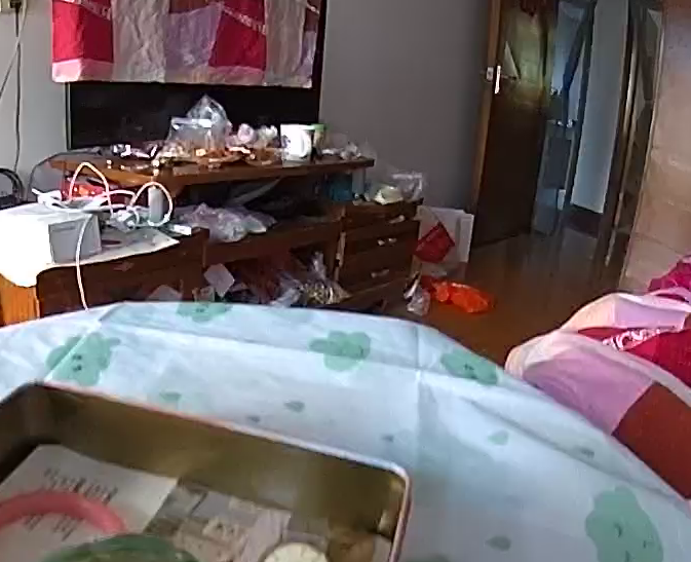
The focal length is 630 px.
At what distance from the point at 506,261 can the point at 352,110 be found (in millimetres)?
1371

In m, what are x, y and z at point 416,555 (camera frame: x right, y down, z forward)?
(0.036, 0.124, 0.271)

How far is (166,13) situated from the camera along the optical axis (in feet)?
4.982

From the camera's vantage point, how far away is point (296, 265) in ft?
6.143

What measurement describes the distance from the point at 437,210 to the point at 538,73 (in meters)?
1.429

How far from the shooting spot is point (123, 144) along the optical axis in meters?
1.574

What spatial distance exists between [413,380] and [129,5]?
1.381 metres

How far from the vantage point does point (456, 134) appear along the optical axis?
3.042 m

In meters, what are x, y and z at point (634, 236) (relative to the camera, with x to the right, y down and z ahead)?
(1.435, -0.302, 2.918)

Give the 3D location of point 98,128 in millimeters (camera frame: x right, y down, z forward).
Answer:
(-605, -421, 1517)

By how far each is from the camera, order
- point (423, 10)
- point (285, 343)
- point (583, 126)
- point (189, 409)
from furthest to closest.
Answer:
point (583, 126)
point (423, 10)
point (285, 343)
point (189, 409)

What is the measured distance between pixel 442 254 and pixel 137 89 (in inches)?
63.98

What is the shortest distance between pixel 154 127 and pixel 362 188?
0.671 metres

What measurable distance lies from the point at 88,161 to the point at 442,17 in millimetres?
1902

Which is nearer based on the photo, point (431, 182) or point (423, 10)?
point (423, 10)

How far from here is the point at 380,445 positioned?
35.5 centimetres

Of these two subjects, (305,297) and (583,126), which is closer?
(305,297)

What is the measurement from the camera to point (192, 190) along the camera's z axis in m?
1.545

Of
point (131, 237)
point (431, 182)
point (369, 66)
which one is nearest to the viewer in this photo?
point (131, 237)

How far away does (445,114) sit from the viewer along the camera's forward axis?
9.591 ft

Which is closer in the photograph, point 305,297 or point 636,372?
point 636,372

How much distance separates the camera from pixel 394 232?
2.128 meters

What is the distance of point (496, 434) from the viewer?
1.222ft
